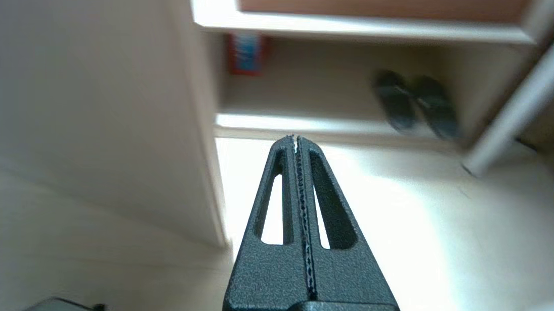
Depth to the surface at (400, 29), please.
785 mm

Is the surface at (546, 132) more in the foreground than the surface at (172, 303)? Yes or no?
no

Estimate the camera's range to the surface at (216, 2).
835 mm

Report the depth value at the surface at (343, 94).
1154 mm

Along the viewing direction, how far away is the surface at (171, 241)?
875 mm

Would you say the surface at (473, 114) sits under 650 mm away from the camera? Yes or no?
no

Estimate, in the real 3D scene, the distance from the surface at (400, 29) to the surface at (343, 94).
383 mm

